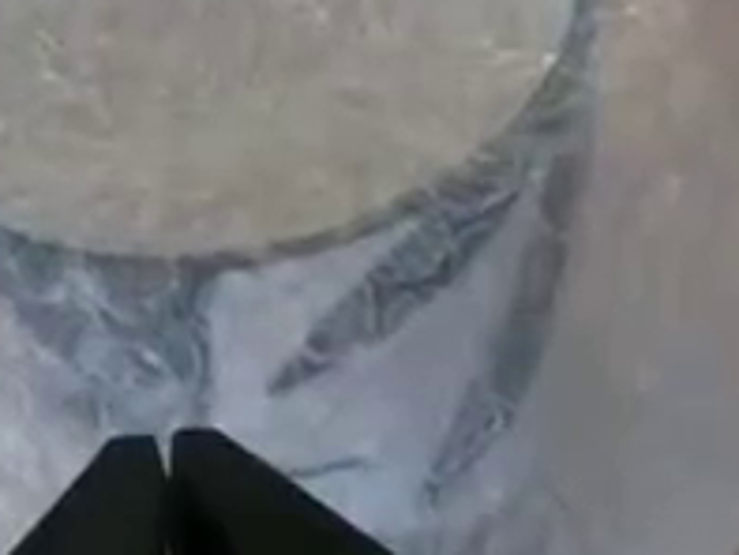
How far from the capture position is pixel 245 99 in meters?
0.141

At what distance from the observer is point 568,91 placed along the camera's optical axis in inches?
5.50

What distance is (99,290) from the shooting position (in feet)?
0.426

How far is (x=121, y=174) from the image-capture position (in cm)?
13.4

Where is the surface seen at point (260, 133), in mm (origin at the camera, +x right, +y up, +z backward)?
(-12, 16, -137)

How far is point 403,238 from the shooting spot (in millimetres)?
127

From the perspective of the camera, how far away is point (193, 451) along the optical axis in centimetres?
10.0

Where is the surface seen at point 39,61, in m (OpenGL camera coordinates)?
(-0.041, 0.027, -0.148)

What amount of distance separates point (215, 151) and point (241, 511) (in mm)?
58

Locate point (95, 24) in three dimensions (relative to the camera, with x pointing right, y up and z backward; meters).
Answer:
(-0.035, 0.032, -0.152)

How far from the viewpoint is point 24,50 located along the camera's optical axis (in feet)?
0.491

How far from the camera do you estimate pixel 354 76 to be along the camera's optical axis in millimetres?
141

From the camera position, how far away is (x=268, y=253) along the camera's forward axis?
125 millimetres
